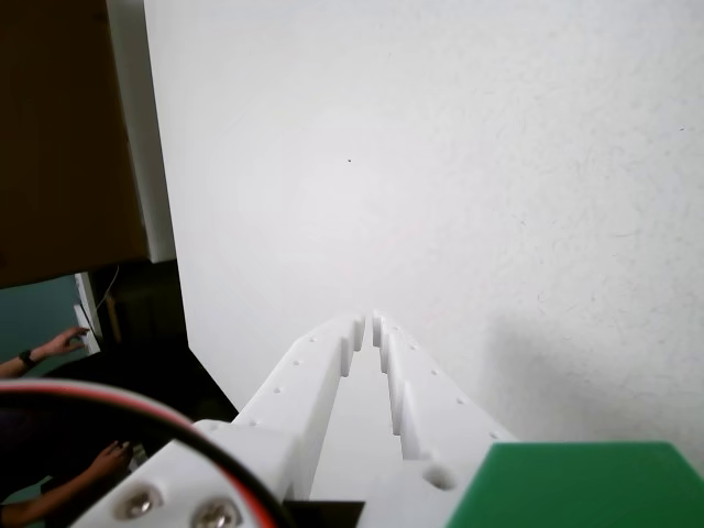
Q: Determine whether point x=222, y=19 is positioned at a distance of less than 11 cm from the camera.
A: no
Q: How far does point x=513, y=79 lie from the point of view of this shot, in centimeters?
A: 11.8 cm
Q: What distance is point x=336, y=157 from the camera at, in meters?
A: 0.191 m
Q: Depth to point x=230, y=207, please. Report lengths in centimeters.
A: 30.3 cm
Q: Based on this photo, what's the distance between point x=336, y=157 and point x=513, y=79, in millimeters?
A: 93 mm
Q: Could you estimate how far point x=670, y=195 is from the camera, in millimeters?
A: 97 mm
